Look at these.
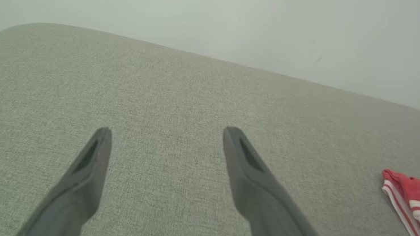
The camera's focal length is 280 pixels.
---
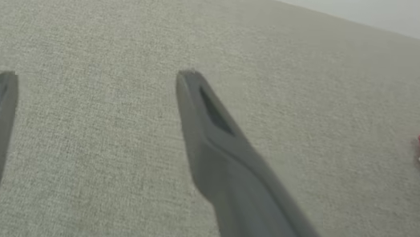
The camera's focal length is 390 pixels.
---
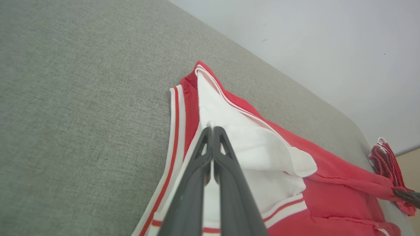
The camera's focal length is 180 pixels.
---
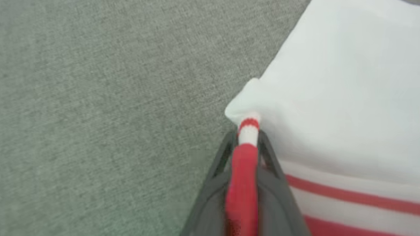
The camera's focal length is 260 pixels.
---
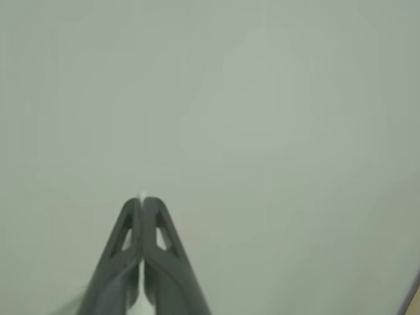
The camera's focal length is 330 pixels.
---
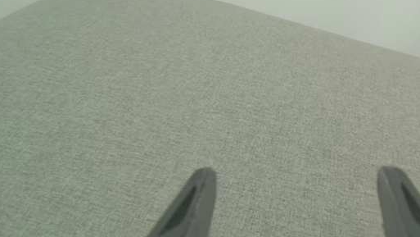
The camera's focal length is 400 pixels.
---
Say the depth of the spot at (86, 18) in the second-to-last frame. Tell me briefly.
Roughly 13.5 in from the viewpoint.
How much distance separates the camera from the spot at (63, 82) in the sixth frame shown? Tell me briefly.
Maybe 12.4 in.
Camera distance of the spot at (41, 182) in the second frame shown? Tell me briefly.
Somewhere near 7.9 in.
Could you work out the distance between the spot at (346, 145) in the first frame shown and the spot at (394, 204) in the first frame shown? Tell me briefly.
About 3.2 in.
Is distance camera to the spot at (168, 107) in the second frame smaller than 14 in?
Yes
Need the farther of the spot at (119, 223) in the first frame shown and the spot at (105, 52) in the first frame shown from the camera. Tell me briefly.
Farther: the spot at (105, 52) in the first frame shown
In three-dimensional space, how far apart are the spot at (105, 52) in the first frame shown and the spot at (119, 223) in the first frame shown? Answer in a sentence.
The distance is about 11.0 in.
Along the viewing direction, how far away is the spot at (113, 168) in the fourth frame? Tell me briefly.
Close to 4.1 in.
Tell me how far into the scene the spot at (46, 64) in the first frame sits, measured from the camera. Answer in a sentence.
It's roughly 12.8 in from the lens.
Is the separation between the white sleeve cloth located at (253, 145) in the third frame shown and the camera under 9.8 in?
Yes
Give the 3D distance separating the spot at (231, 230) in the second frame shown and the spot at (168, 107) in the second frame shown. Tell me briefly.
roughly 7.7 in
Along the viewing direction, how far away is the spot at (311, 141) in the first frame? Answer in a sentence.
It's roughly 13.0 in from the lens.
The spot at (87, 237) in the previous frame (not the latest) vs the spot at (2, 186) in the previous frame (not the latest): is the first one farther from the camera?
Yes
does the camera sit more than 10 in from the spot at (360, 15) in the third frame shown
Yes
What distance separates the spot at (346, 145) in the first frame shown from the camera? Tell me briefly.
13.6 in.
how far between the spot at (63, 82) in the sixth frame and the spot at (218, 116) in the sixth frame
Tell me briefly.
About 4.6 in.
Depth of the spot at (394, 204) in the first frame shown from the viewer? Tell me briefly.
11.1 in from the camera.
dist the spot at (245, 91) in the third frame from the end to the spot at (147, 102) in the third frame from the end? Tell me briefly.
Straight line: 1.6 in.
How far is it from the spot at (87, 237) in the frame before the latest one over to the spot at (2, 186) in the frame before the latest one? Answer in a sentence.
It comes to 4.7 in.
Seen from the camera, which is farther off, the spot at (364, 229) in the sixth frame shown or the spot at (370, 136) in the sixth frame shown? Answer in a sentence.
The spot at (370, 136) in the sixth frame shown sits farther back.
